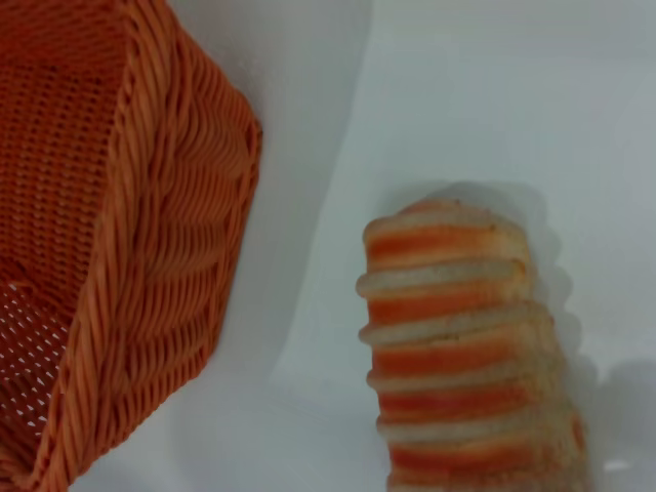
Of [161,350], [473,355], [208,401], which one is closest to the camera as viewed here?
[473,355]

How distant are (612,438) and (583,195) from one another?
0.076 meters

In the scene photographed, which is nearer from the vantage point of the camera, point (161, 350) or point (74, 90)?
point (161, 350)

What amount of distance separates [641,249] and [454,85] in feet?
0.279

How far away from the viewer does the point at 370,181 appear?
246 mm

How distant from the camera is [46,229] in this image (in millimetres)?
346

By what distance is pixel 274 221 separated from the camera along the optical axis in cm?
27.3

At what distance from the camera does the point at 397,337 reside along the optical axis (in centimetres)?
19.5

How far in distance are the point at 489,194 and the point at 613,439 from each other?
8.8 cm

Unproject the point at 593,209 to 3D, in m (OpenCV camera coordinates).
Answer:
(0.082, -0.012, 0.198)

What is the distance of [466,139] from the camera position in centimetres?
22.3

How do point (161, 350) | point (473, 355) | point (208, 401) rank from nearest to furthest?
point (473, 355) < point (161, 350) < point (208, 401)

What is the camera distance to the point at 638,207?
191 mm

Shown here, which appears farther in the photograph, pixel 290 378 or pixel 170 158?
pixel 290 378

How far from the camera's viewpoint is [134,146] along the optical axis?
0.188 m

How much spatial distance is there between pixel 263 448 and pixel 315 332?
6.1cm

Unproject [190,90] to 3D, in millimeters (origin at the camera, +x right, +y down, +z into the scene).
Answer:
(-47, -51, 205)

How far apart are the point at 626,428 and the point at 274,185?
16.5 cm

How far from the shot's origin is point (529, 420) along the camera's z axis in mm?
178

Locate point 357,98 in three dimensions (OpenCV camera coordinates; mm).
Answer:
(9, -60, 250)

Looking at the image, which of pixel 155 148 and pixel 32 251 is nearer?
pixel 155 148

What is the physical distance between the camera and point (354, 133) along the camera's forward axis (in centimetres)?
25.0

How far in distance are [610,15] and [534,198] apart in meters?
0.061
